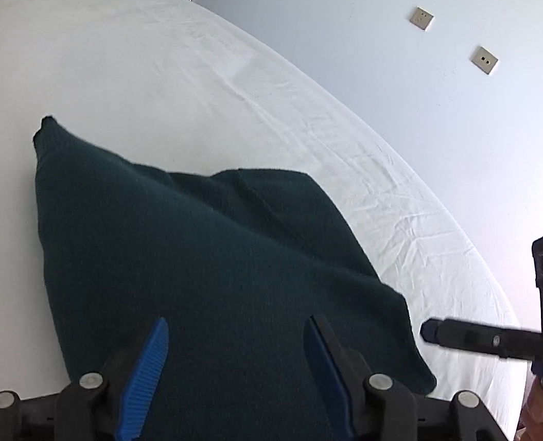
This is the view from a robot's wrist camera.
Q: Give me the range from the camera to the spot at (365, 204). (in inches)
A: Around 16.6in
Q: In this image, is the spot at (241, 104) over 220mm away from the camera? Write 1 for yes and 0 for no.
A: 1
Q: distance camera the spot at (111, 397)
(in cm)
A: Around 6.4cm
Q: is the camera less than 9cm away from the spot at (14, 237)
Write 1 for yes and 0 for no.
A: 0
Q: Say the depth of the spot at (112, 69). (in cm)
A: Around 40.3cm
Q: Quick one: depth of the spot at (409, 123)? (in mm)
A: Around 1213mm
